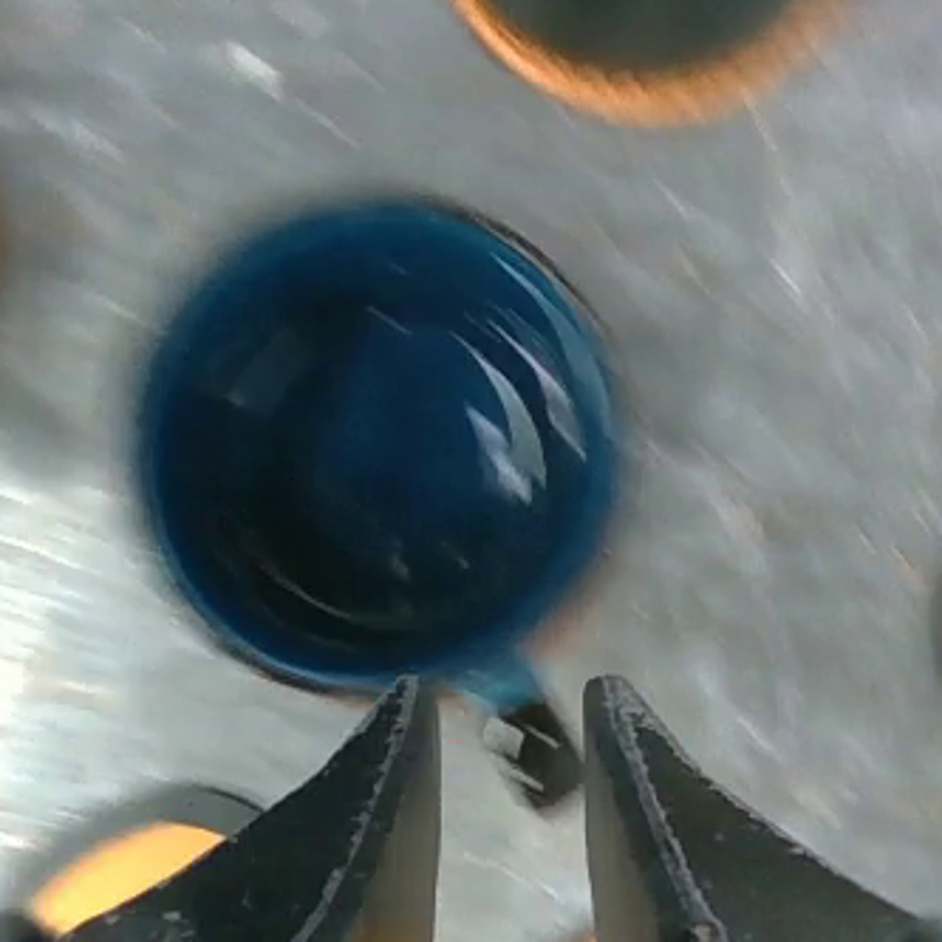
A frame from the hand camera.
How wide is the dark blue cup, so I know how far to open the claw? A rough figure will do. 0.08 metres
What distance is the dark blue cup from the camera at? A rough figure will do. 0.29 metres
